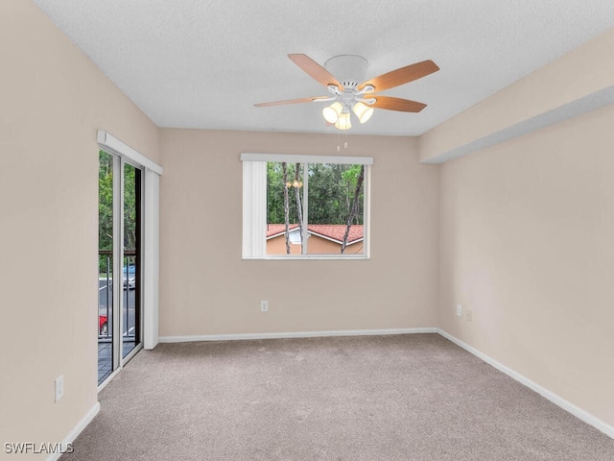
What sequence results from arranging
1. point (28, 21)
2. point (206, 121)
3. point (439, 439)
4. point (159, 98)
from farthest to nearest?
point (206, 121)
point (159, 98)
point (439, 439)
point (28, 21)

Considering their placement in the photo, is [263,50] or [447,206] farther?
[447,206]

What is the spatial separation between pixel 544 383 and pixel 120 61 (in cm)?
381

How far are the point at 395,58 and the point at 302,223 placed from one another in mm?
2323

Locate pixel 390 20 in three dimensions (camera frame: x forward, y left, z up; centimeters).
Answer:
(188, -44, 109)

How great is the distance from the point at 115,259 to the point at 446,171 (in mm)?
3545

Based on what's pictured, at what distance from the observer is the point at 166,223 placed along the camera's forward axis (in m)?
3.94

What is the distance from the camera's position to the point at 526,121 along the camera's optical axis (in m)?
2.61

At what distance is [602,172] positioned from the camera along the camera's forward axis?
7.54ft

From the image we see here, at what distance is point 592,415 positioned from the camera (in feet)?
7.71

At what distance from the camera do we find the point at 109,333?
3131 mm

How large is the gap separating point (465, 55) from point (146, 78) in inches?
86.6

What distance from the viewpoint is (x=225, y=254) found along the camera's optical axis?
4.04 meters

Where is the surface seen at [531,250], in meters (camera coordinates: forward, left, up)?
(2.91, -1.80, -0.16)

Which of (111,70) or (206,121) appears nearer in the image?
(111,70)

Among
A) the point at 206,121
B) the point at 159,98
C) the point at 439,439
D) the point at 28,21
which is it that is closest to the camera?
the point at 28,21

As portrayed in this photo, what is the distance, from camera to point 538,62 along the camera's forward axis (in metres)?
2.36

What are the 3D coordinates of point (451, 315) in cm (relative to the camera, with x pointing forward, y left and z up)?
(408, -163, -96)

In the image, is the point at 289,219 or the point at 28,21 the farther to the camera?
the point at 289,219

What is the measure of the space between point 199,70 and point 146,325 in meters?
2.58

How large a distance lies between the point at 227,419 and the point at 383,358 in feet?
5.47

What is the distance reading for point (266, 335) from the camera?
409 cm

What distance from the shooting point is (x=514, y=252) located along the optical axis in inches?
122
